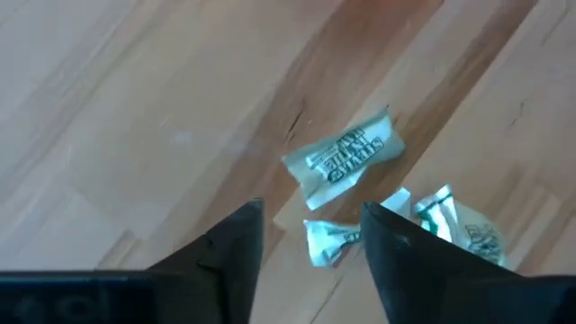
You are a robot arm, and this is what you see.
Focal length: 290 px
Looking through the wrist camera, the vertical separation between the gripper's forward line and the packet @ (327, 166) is 0.005 metres up.
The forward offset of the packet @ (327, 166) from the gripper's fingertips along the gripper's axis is 0.042 metres.
